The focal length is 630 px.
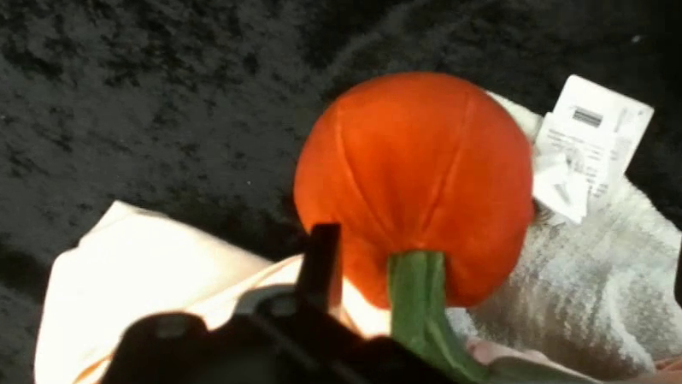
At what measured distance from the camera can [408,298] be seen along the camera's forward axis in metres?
0.168

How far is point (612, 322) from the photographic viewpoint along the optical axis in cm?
20.8

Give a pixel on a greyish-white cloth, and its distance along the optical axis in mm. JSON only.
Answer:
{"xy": [587, 285], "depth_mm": 216}

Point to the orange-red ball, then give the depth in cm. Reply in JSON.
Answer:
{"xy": [414, 164], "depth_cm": 17.7}

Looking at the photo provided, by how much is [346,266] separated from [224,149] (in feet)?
0.359

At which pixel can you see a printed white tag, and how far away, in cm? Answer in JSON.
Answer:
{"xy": [587, 143], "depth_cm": 22.8}

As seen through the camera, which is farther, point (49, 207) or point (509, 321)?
point (49, 207)

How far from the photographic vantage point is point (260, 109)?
0.262 meters

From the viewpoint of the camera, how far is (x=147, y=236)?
0.254 metres

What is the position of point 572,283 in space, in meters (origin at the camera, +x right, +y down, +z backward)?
(0.082, 0.032, -0.217)

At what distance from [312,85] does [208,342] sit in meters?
0.156

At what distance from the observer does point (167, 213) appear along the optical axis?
29.3cm

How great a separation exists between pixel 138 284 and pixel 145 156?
0.204ft

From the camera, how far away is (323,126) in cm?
19.5

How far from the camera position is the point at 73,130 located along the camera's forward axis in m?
0.291

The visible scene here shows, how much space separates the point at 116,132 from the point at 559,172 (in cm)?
18.9

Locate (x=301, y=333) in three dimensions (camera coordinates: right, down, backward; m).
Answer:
(-0.007, 0.024, -0.109)

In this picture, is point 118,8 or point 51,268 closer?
point 118,8

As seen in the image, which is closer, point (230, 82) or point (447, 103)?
point (447, 103)

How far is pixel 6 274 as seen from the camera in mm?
330
